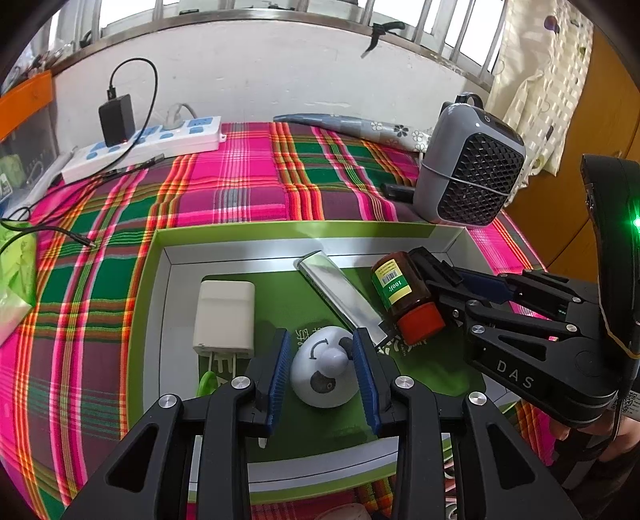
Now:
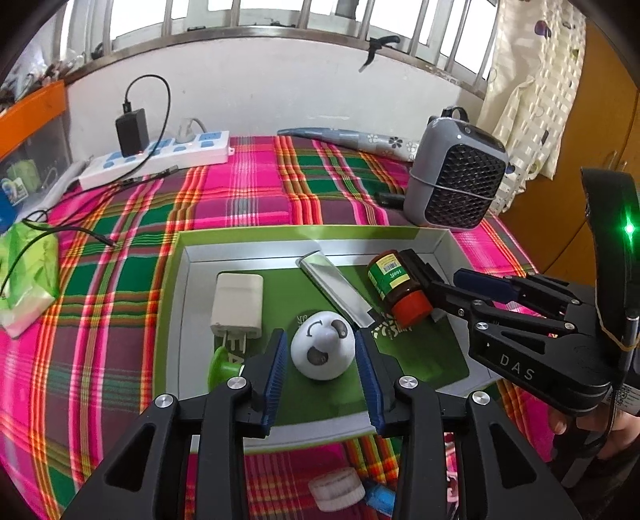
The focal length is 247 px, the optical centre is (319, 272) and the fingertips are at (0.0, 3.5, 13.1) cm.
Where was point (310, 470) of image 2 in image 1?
[315, 507]
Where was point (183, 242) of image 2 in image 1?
[160, 242]
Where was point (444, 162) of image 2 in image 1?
[461, 152]
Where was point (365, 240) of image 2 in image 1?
[371, 238]
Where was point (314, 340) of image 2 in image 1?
[319, 364]
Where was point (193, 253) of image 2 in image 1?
[173, 253]
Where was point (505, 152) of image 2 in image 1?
[523, 145]
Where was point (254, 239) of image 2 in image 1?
[244, 238]
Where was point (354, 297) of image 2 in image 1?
[361, 305]
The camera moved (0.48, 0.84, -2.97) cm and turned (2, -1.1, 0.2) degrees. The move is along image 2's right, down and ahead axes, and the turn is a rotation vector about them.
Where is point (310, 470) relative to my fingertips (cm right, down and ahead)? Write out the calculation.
Match in image 1: (315, 507)
Lens distortion: too large to triangulate
Depth by eye ~ 10.9 cm
Right of the camera ~ -0.5 cm
Down from the camera ~ 11.5 cm
From the fingertips = (right, down, depth) - fingertips = (-0.5, 11.5, 10.9) - (0.0, 3.5, 13.1) = (-0.5, 8.0, -2.2) cm
If I closed now, would that point be between the fingertips? no
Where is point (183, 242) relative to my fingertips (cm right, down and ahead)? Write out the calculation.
Match in image 1: (160, 242)
Lens distortion: too large to triangulate
Depth by eye ~ 16.6 cm
Right of the camera ~ -10.3 cm
Down from the camera ~ -2.2 cm
From the fingertips = (right, down, depth) - fingertips = (-10.3, -2.2, 16.6) - (0.0, 3.5, 13.1) = (-10.3, -5.7, 3.5) cm
If I closed now, would that point be between the fingertips? no
